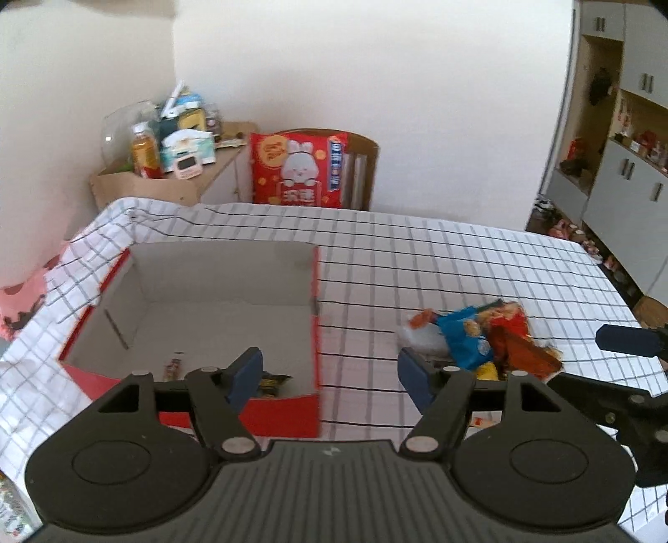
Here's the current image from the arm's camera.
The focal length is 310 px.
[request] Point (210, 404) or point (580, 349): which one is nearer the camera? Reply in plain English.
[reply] Of point (210, 404) and point (580, 349), the one in front from the camera's view is point (210, 404).
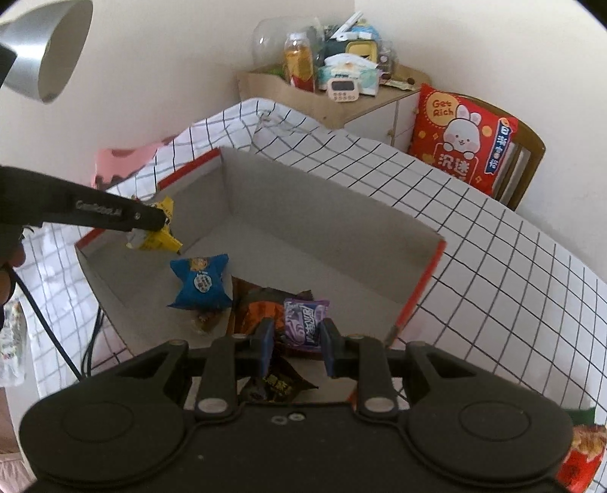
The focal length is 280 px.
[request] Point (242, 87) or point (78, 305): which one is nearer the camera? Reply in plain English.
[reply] Of point (242, 87) and point (78, 305), the one in front from the camera's view is point (78, 305).
